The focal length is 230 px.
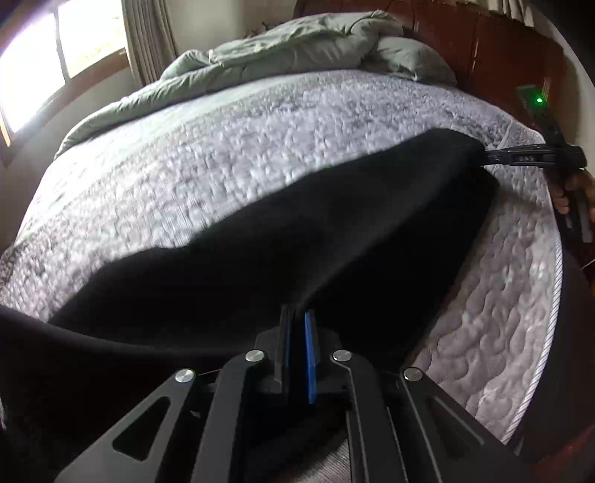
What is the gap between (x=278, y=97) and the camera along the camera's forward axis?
0.468 meters

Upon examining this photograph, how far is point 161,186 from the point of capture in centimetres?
28.1

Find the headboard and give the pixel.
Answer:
(483, 40)

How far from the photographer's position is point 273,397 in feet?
0.203

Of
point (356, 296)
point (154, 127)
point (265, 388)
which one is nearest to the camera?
point (265, 388)

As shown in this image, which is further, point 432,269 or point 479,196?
point 479,196

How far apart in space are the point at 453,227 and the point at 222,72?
928mm

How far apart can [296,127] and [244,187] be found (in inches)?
6.53

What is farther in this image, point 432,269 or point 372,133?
point 372,133

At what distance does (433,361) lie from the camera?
0.427 feet

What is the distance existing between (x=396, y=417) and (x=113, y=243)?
0.322 m

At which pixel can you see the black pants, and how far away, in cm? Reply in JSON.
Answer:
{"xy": [316, 237], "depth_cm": 15.9}

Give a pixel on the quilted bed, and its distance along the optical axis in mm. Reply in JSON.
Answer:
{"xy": [231, 148], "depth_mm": 317}

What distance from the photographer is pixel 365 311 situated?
13.4 centimetres

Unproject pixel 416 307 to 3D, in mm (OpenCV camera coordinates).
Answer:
(84, 39, 140)

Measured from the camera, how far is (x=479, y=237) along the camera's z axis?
0.591ft

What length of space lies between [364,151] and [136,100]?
3.429ft

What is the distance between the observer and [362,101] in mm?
407

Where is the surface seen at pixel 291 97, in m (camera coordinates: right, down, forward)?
(-0.014, -0.376, 0.460)

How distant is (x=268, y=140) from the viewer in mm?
318
